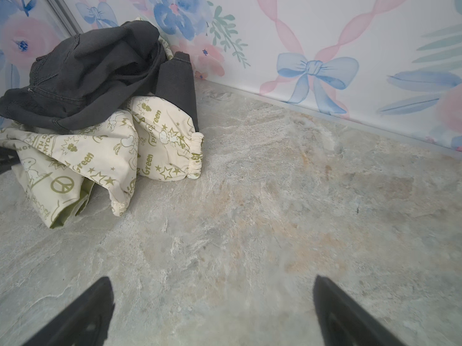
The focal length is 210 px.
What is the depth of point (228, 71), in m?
0.501
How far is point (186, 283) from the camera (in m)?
0.330
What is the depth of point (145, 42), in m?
0.424
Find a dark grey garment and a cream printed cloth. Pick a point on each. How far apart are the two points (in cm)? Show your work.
Dark grey garment: at (101, 67), depth ≈ 38.7 cm
Cream printed cloth: at (146, 141), depth ≈ 41.2 cm
Difference across the image ≈ 14.5 cm
Depth difference = 41.2 − 38.7 = 2.5 cm
Distance = √(difference across the image² + depth difference²) = √(14.5² + 2.5²) = 14.7 cm
